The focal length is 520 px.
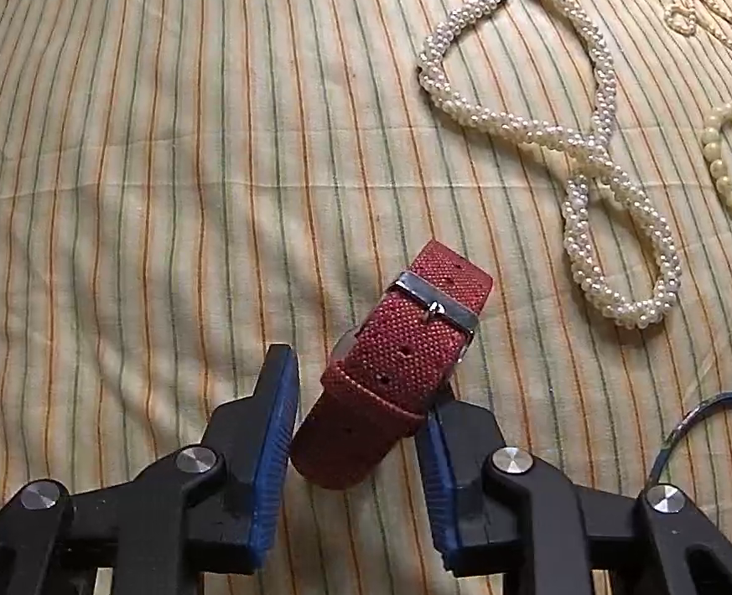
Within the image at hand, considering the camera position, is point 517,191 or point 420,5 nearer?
point 517,191

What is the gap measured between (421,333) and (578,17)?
0.171 metres

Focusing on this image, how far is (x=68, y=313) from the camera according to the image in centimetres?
14.8

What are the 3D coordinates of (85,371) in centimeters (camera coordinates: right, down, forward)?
(-8.6, 2.5, 14.4)

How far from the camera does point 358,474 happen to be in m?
0.110

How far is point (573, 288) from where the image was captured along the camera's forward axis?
15.8 centimetres

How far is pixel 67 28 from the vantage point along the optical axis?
7.08 inches

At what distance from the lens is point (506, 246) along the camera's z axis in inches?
6.31

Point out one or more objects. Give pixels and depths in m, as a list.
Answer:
- red watch strap [396, 352]: 0.098 m

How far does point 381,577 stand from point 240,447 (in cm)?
7.7

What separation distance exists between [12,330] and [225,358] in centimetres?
7.7

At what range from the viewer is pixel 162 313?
0.491 ft

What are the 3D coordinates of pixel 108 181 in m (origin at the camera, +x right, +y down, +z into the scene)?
(-0.089, -0.038, 0.160)

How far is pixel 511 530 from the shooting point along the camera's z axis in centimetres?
7.2

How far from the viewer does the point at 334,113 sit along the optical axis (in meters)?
0.172

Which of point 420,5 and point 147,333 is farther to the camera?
point 420,5

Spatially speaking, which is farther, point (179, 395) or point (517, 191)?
point (517, 191)

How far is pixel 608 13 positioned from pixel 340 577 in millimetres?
247
